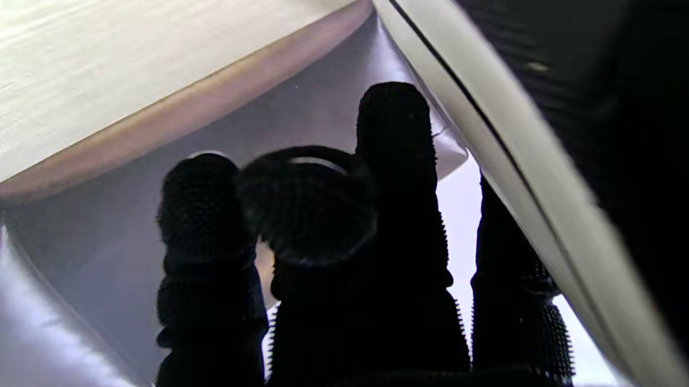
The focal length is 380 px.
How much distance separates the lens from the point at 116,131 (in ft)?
1.180

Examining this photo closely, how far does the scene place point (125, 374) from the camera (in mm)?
375

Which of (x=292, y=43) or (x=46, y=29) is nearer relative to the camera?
(x=46, y=29)

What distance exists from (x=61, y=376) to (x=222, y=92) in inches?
11.29

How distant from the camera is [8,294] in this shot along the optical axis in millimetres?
350

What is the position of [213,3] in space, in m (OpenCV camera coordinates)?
(-0.086, -0.126, 0.256)

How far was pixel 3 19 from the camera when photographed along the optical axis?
0.562ft

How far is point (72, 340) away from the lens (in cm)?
36.4

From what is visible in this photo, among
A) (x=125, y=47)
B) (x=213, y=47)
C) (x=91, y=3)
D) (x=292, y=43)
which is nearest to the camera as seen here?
(x=91, y=3)

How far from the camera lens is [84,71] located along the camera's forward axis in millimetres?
246

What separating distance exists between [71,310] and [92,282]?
0.090ft

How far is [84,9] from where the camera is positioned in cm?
19.3

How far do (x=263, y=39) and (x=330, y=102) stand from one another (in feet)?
0.304

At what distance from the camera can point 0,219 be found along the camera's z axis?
1.143ft

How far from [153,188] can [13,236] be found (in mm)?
111

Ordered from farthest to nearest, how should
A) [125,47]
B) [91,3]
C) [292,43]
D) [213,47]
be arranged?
[292,43]
[213,47]
[125,47]
[91,3]

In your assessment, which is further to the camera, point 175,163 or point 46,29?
point 175,163

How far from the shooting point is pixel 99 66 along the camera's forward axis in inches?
9.96

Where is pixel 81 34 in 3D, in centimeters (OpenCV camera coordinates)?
(-13.8, -8.5, 21.0)

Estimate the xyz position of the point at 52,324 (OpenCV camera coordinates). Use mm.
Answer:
(-250, 112, 359)

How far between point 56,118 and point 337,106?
239 mm

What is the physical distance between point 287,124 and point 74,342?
0.272 metres

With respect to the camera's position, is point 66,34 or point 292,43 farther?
point 292,43
